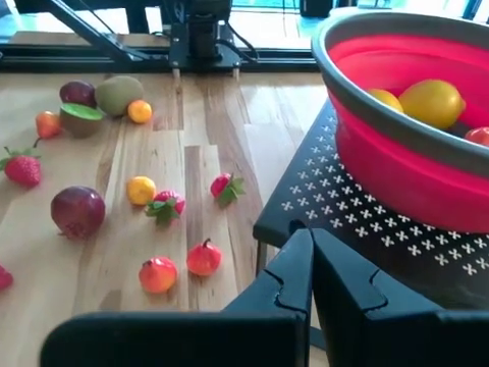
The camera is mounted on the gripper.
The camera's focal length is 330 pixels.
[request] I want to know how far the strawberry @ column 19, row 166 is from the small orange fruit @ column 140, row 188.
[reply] Around 0.136 meters.
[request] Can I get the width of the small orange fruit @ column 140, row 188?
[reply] Around 0.030 meters.
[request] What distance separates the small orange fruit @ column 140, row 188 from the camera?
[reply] Around 0.357 meters.
